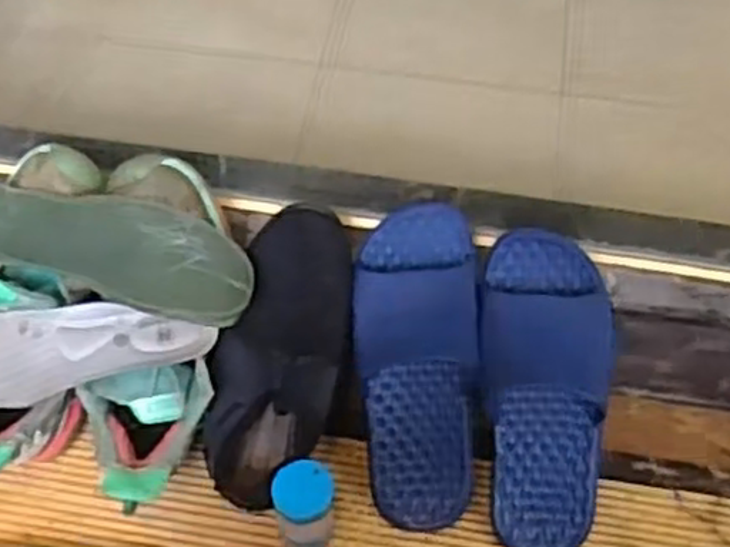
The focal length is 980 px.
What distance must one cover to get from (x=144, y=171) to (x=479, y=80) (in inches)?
22.05

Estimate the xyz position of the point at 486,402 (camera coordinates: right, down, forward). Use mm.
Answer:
(103, 109, 825)

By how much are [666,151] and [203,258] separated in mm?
606

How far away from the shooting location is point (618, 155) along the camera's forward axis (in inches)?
44.85

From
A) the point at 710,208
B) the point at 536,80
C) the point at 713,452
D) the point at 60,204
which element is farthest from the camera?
the point at 536,80

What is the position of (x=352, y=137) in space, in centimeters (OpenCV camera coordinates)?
(-1.5, -16.4, 117.4)

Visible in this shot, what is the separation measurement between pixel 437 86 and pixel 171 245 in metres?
0.538

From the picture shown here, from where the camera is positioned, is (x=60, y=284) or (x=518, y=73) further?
(x=518, y=73)

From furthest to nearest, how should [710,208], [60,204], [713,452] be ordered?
[710,208]
[713,452]
[60,204]

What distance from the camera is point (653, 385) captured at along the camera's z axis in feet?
3.093

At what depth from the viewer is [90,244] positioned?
0.799 meters

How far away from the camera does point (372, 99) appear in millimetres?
1204

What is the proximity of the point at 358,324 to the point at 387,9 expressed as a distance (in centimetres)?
63.1

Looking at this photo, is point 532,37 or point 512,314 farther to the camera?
point 532,37

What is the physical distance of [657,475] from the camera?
90.4cm

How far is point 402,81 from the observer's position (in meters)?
1.220

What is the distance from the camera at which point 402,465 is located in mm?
848

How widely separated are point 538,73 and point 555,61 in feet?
0.099

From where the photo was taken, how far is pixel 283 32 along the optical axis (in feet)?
4.131

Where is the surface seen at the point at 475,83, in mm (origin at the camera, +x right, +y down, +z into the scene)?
(138, -237, 1221)

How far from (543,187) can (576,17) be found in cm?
30.2

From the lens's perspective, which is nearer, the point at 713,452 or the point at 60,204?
the point at 60,204

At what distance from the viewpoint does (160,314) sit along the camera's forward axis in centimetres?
79.2
